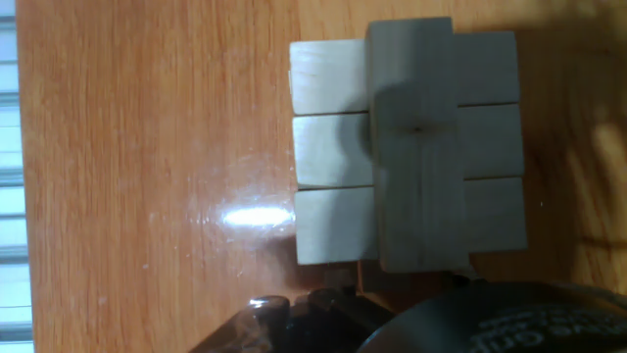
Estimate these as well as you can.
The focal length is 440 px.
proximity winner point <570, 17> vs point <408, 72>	Point <408, 72>.
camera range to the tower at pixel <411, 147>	13.3 cm.
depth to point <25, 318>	25.5 cm.
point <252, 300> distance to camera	25.8 cm.
